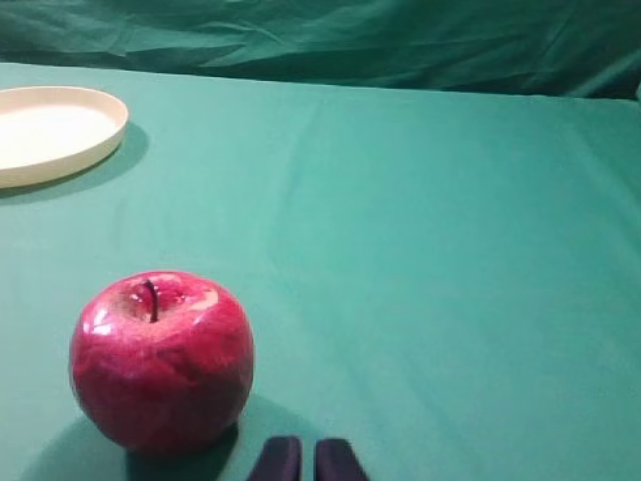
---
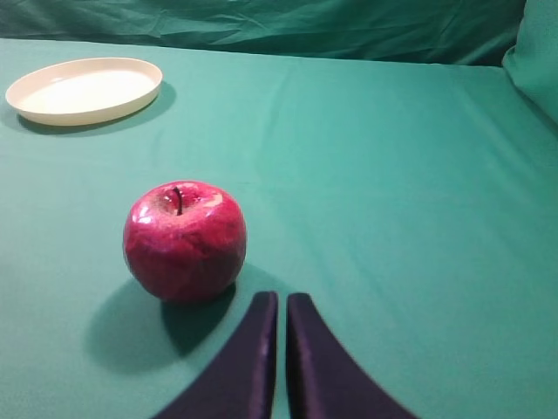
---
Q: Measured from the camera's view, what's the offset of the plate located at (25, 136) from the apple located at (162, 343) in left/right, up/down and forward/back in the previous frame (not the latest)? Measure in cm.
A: left 19cm, up 16cm, forward 32cm
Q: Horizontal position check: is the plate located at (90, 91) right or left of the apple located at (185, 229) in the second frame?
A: left
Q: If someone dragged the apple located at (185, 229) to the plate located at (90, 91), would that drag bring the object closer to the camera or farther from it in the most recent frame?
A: farther
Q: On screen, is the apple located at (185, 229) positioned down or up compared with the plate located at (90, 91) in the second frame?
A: down
